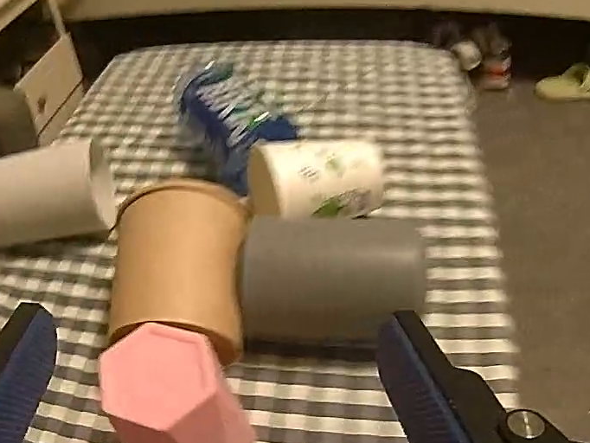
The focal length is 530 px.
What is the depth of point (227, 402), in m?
0.217
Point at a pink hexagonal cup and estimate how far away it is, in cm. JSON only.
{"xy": [177, 420], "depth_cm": 19.0}
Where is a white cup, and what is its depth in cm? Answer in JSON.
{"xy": [293, 178], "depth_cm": 33.4}
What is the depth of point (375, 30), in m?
1.359
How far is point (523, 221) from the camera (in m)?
0.979
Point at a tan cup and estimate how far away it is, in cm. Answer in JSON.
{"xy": [177, 229], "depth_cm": 29.1}
